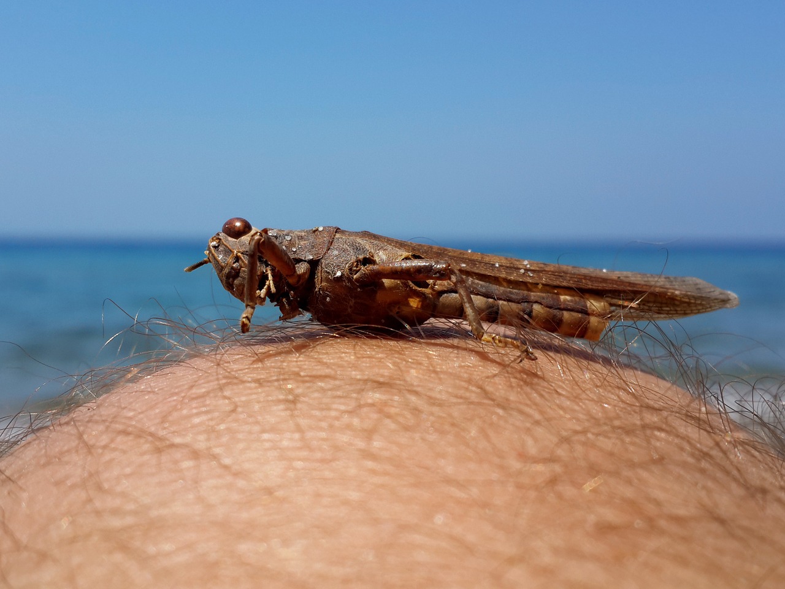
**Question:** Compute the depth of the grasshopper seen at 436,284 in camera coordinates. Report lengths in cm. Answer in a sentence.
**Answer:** From the viewpoint of this photo, the grasshopper seen at 436,284 is 8.2 centimeters away.

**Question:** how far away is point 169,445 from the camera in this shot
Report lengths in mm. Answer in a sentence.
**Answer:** Point 169,445 appears at a camera distance of 50 millimeters.

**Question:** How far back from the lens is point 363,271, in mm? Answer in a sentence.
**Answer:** The distance between the lens and point 363,271 is 79 millimeters.

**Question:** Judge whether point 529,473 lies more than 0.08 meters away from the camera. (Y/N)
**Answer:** N

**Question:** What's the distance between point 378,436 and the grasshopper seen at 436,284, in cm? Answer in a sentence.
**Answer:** The direct distance between point 378,436 and the grasshopper seen at 436,284 works out to 3.5 centimeters.

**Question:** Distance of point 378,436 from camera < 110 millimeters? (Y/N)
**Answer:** Y

